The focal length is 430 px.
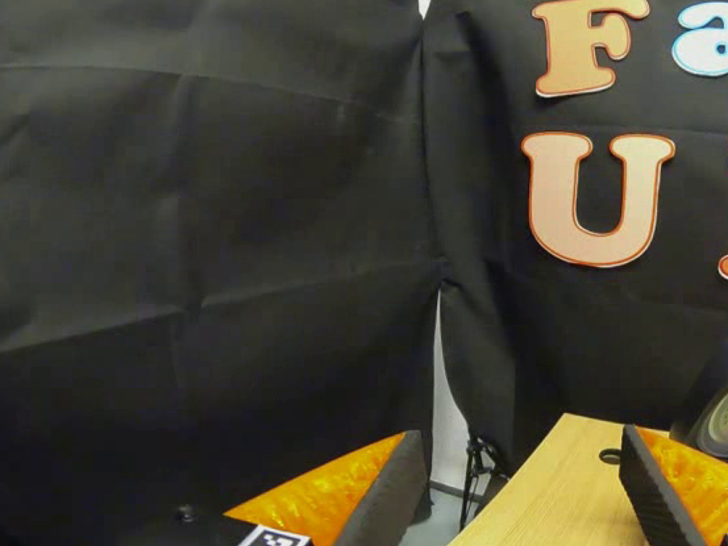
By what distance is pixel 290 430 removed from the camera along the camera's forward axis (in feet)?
2.376

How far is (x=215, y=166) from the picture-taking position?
23.92 inches

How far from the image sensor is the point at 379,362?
91.8cm

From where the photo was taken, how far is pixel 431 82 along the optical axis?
0.979 metres

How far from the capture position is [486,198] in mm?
981

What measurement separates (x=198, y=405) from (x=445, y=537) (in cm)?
101.8

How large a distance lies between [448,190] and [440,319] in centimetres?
38.0

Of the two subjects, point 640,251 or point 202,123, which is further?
point 640,251

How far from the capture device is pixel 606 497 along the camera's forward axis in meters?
0.489

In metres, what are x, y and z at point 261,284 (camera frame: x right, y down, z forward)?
(-0.172, 0.022, 0.684)

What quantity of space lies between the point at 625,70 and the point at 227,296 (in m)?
0.879

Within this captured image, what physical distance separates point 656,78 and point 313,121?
0.679m

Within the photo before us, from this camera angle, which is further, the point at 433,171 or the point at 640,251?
the point at 433,171

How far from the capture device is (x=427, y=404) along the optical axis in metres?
1.094

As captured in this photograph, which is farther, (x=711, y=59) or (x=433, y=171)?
(x=433, y=171)

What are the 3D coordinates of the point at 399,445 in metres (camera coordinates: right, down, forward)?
(0.008, 0.071, 0.142)

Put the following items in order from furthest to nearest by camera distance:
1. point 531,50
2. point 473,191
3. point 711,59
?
point 473,191 → point 531,50 → point 711,59

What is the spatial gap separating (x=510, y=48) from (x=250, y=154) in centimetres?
64.6

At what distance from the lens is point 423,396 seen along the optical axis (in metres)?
1.068

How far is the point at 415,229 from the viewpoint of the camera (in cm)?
98.8

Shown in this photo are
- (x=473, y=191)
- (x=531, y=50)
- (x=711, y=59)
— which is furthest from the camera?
(x=473, y=191)

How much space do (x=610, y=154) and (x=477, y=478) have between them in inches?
46.73

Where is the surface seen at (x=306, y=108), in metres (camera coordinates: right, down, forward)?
(-0.128, -0.334, 0.728)
